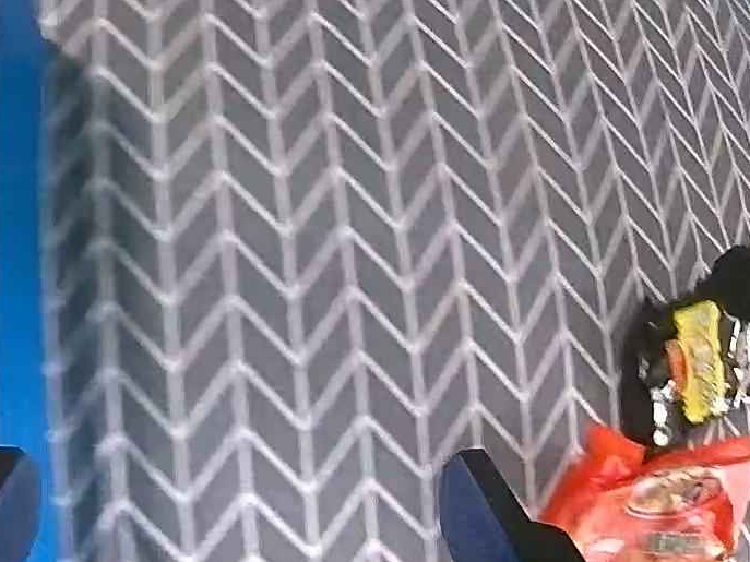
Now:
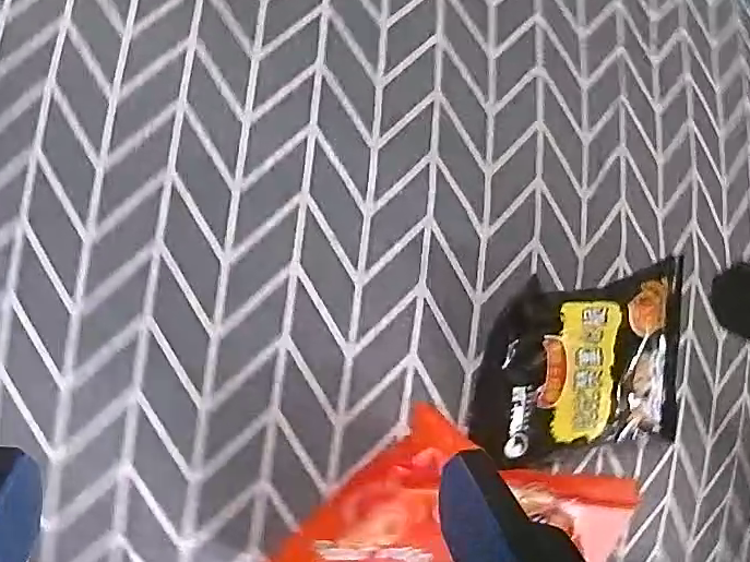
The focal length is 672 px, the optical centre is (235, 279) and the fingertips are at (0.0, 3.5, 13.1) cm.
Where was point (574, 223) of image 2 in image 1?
[660, 243]
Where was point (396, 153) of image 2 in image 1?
[518, 224]
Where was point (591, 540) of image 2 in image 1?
[735, 492]
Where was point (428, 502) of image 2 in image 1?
[618, 500]
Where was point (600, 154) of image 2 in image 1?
[664, 178]
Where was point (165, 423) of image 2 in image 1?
[397, 498]
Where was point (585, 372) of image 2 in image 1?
[701, 362]
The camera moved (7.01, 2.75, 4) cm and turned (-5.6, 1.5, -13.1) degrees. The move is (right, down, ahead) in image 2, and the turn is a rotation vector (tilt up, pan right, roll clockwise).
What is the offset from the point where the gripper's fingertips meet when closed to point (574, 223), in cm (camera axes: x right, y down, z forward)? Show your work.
Same point in image 1: (660, 243)
Lens distortion: too large to triangulate
Depth ≈ 27.9 cm
Right of the camera ≈ 15.5 cm
Down from the camera ≈ -2.5 cm
From the fingertips = (right, down, depth) − fingertips = (15.5, -2.5, 27.9) − (0.0, 3.5, 13.1) = (15.5, -6.0, 14.8) cm
Between the fingers? no
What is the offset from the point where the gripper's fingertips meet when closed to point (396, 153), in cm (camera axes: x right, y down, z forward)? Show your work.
Same point in image 1: (518, 224)
Lens distortion: too large to triangulate
Depth ≈ 27.0 cm
Right of the camera ≈ 6.7 cm
Down from the camera ≈ -5.2 cm
From the fingertips = (right, down, depth) − fingertips = (6.7, -5.2, 27.0) − (0.0, 3.5, 13.1) = (6.7, -8.7, 13.9) cm
Between the fingers? no
